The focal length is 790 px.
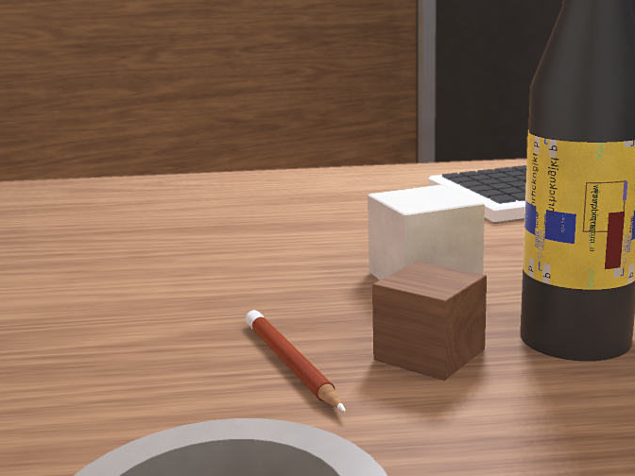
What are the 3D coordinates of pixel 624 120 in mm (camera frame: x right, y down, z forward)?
(145, -56, 371)

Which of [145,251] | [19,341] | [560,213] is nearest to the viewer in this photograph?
[560,213]

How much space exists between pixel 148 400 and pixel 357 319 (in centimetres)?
13.9

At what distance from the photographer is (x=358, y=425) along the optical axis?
357mm

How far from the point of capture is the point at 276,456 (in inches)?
10.22

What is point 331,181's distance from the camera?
81.8 cm

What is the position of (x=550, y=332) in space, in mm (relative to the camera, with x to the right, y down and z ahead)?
(122, 50, 411)

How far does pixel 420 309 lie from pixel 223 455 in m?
0.157

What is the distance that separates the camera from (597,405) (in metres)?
0.364

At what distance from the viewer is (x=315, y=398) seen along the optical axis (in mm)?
383

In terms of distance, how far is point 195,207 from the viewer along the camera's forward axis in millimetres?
739

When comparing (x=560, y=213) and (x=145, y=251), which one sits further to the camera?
(x=145, y=251)

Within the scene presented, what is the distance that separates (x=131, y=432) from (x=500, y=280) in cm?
26.9

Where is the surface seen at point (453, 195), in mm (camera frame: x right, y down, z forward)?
(89, -28, 519)

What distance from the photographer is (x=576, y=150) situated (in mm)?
377

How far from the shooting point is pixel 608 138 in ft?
1.222

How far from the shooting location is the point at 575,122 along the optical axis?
0.374 meters

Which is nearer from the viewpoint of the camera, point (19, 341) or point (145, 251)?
point (19, 341)

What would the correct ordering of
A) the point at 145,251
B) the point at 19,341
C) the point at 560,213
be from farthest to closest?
the point at 145,251 > the point at 19,341 > the point at 560,213

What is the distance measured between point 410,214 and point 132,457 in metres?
0.270

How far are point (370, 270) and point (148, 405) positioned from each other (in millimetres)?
208

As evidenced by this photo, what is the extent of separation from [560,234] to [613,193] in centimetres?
3.3
